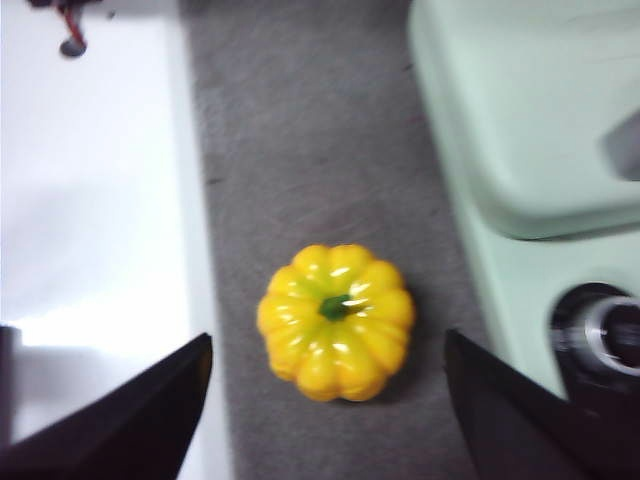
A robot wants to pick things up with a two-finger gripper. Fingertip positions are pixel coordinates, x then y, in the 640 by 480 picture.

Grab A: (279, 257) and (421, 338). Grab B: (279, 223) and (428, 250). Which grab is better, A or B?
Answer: A

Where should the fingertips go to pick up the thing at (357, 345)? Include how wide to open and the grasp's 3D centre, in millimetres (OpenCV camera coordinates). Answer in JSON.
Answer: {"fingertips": [[254, 339], [418, 306]], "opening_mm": 90, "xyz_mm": [5, 46, 243]}

